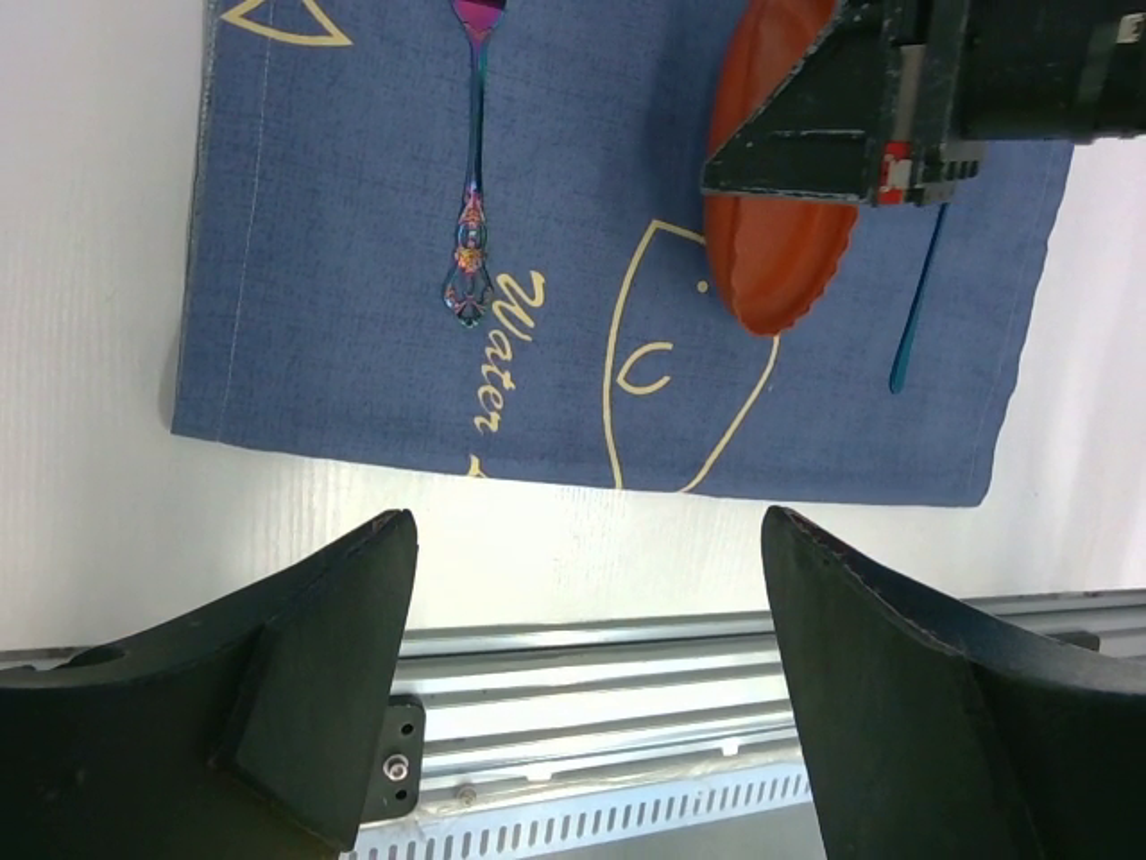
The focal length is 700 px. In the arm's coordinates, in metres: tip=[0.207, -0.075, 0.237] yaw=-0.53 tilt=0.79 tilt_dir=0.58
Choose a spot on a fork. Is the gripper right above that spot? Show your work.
Fork: pixel (471, 180)
Going straight down, the gripper lands at: (410, 398)
Error right in the picture: about 0.033 m
Error up in the picture: about 0.105 m
Picture right, in the arm's axes = (cos(yaw), sin(yaw)) = (cos(-0.53), sin(-0.53)) = (0.863, -0.506)
Picture up, in the arm's axes = (-sin(yaw), cos(yaw)) = (0.506, 0.863)
Move = error right * picture right + error up * picture up = 0.033 * (0.863, -0.506) + 0.105 * (0.506, 0.863) = (0.082, 0.074) m
Target = tip + move = (0.207, -0.075) + (0.082, 0.074) = (0.289, -0.001) m
Distance to move = sqrt(0.082^2 + 0.074^2) = 0.110 m
Lined up (within 0.02 m)? 0.110 >= 0.02, so no
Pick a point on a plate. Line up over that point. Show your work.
Plate: pixel (779, 253)
Going straight down, the gripper lands at: (410, 398)
Error right in the picture: about 0.190 m
Error up in the picture: about 0.072 m
Picture right, in the arm's axes = (cos(yaw), sin(yaw)) = (cos(-0.53), sin(-0.53)) = (0.863, -0.506)
Picture up, in the arm's axes = (-sin(yaw), cos(yaw)) = (0.506, 0.863)
Move = error right * picture right + error up * picture up = 0.190 * (0.863, -0.506) + 0.072 * (0.506, 0.863) = (0.200, -0.034) m
Target = tip + move = (0.207, -0.075) + (0.200, -0.034) = (0.407, -0.109) m
Distance to move = sqrt(0.200^2 + (-0.034)^2) = 0.203 m
Lined up already (within 0.02 m)? 0.203 >= 0.02, so no
